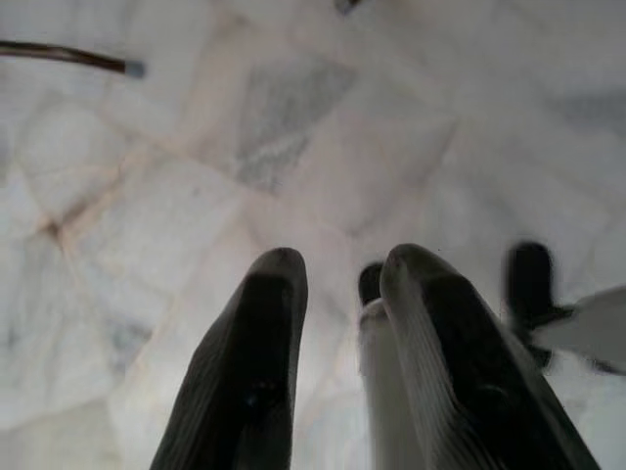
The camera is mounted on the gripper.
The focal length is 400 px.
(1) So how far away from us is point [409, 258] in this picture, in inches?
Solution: About 3.5 inches.
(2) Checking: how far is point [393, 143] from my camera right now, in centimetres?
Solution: About 63.8 centimetres.
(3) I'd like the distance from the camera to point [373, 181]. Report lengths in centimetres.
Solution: About 64.2 centimetres.
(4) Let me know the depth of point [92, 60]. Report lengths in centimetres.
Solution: About 65.4 centimetres.
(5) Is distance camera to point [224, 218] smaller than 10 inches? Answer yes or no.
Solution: No.
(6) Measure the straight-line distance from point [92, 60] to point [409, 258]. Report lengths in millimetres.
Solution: About 748 millimetres.
